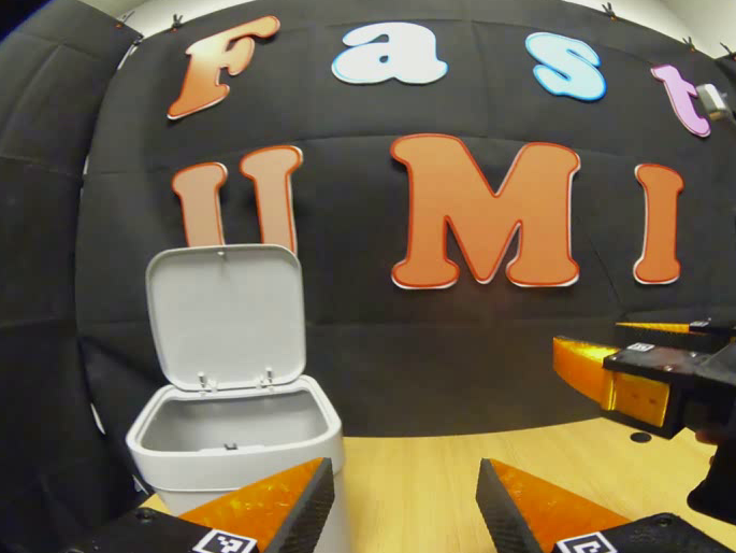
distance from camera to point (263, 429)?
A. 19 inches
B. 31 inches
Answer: A. 19 inches
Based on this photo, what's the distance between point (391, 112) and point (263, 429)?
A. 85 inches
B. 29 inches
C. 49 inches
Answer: B. 29 inches
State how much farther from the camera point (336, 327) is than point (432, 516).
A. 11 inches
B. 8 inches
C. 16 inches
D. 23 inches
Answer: A. 11 inches
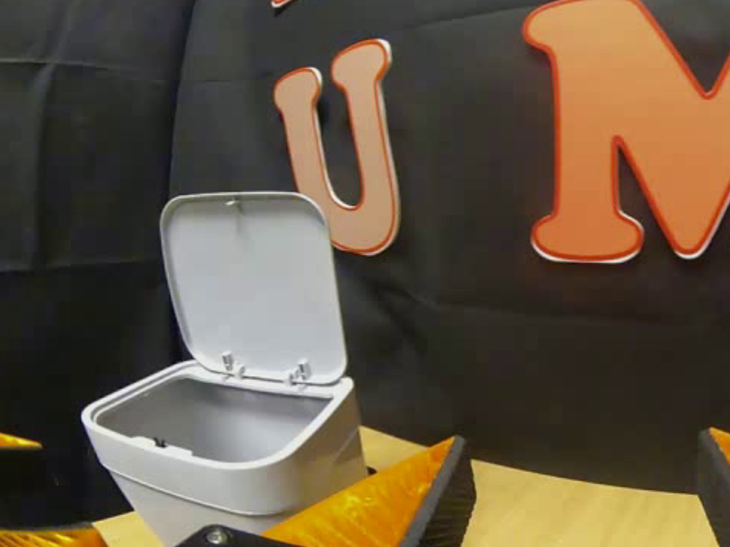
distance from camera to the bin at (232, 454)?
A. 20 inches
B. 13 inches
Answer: A. 20 inches
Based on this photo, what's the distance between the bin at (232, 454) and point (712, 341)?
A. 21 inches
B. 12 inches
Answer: A. 21 inches
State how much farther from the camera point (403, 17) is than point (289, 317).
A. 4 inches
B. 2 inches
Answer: A. 4 inches
